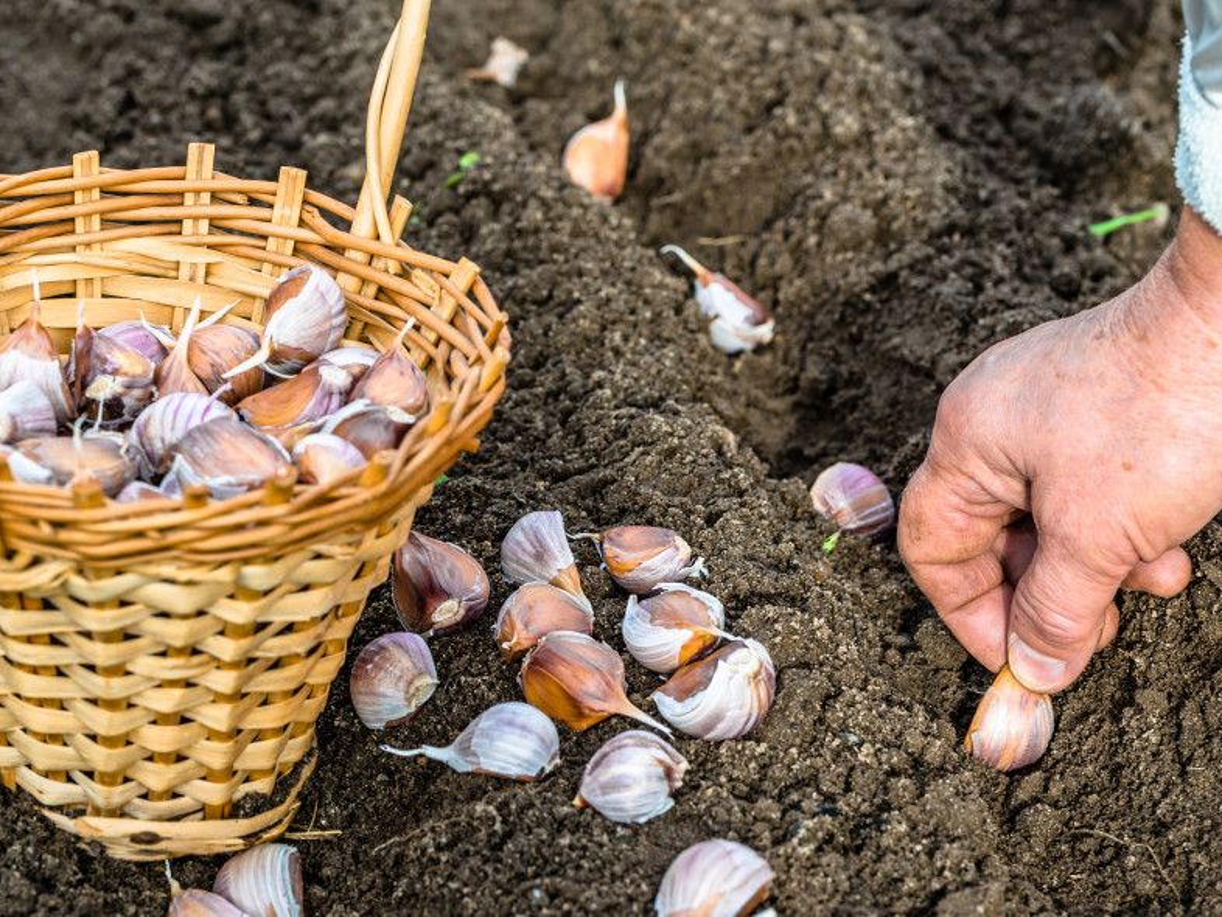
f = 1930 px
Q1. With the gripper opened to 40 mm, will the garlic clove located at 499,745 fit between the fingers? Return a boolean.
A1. true

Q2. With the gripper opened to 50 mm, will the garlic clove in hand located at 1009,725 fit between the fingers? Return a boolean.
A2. true

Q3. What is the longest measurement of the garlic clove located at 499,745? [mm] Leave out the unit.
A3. 48

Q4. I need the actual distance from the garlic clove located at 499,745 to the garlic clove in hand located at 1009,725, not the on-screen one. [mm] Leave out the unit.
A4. 149

